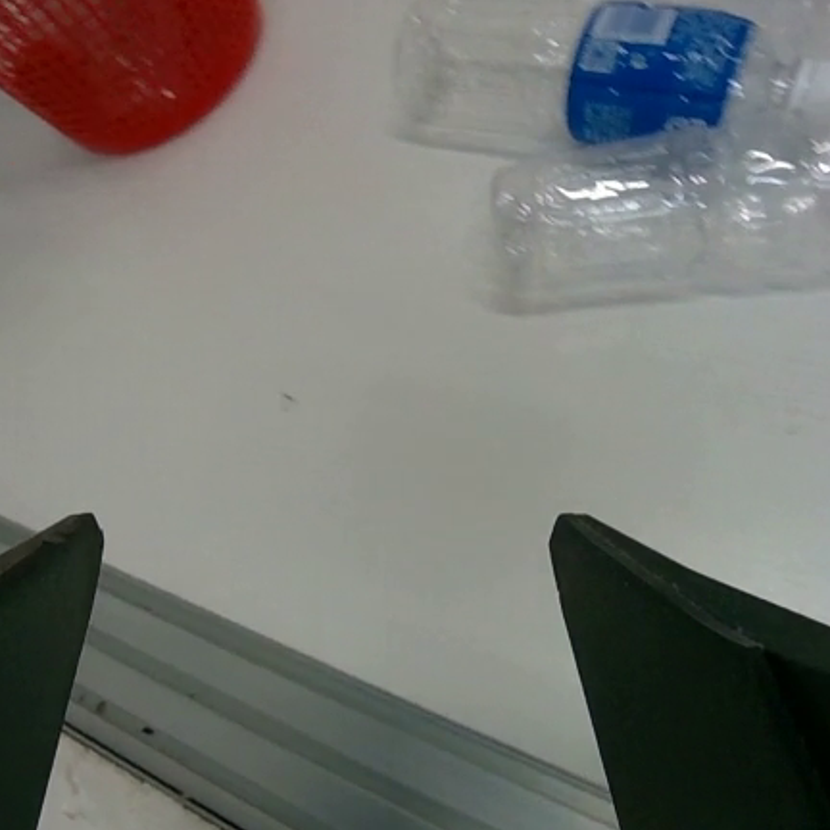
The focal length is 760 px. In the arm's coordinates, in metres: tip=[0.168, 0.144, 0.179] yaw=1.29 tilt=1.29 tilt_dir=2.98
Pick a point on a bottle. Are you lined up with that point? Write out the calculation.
Bottle: at (504, 75)
Going straight down, the gripper lands at: (504, 647)
Error right in the image ≈ 0.034 m
Error up in the image ≈ 0.304 m
Image right, in the arm's axes = (cos(yaw), sin(yaw)) = (cos(1.29), sin(1.29)) = (0.277, 0.961)
Image up, in the arm's axes = (-sin(yaw), cos(yaw)) = (-0.961, 0.277)
Move = error right × image right + error up × image up = 0.034 × (0.277, 0.961) + 0.304 × (-0.961, 0.277) = (-0.283, 0.117) m
Goal = tip + move = (0.168, 0.144) + (-0.283, 0.117) = (-0.115, 0.261) m
Length of the move = √((-0.283)² + 0.117²) = 0.306 m
Lined up (within 0.02 m)? 0.306 ≥ 0.02, so no
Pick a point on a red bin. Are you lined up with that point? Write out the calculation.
Red bin: at (120, 43)
Going straight down, the gripper lands at: (504, 647)
Error right in the image ≈ -0.179 m
Error up in the image ≈ 0.351 m
Image right, in the arm's axes = (cos(yaw), sin(yaw)) = (cos(1.29), sin(1.29)) = (0.277, 0.961)
Image up, in the arm's axes = (-sin(yaw), cos(yaw)) = (-0.961, 0.277)
Move = error right × image right + error up × image up = -0.179 × (0.277, 0.961) + 0.351 × (-0.961, 0.277) = (-0.387, -0.075) m
Goal = tip + move = (0.168, 0.144) + (-0.387, -0.075) = (-0.219, 0.069) m
Length of the move = √((-0.387)² + (-0.075)²) = 0.394 m
Lined up (within 0.02 m)? 0.394 ≥ 0.02, so no
